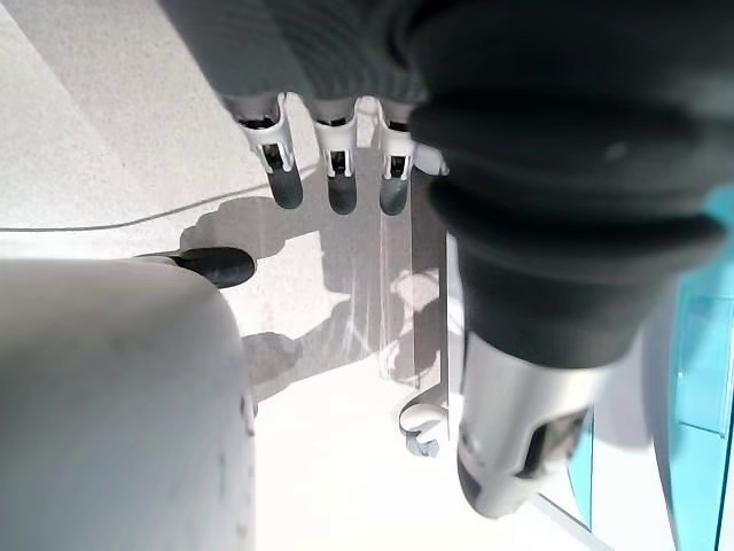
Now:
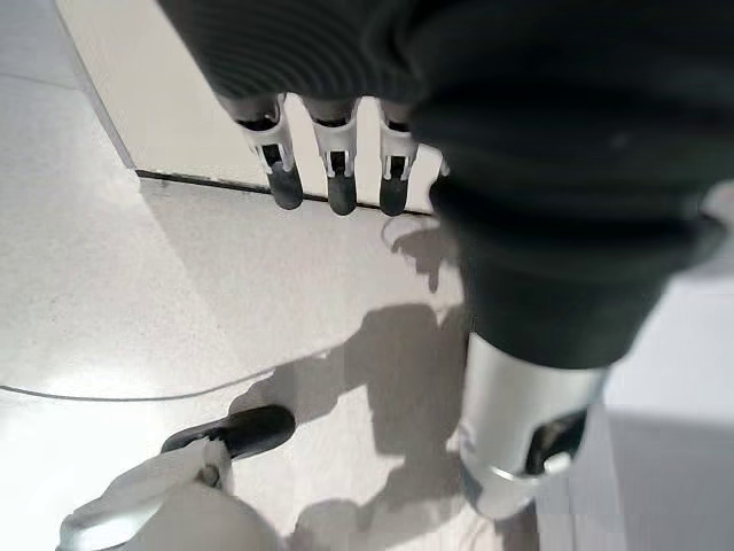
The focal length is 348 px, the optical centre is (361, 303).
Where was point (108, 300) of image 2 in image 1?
out of view
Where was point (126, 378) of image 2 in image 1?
[29, 221]
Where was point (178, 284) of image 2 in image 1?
[63, 112]
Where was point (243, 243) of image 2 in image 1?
[135, 61]
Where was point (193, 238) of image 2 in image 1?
[69, 51]
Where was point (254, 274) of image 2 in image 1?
[155, 103]
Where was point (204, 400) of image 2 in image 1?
[124, 244]
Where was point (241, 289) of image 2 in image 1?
[143, 121]
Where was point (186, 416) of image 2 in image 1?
[108, 260]
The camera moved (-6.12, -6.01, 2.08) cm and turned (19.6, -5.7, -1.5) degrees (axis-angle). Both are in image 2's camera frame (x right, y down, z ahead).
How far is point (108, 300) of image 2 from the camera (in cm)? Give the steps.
In image 1: out of view, so can't triangulate
Depth by eye ≈ 58.3 cm
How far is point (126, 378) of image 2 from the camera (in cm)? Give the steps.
In image 1: (29, 221)
Lens distortion: too large to triangulate
Depth by eye ≈ 56.1 cm
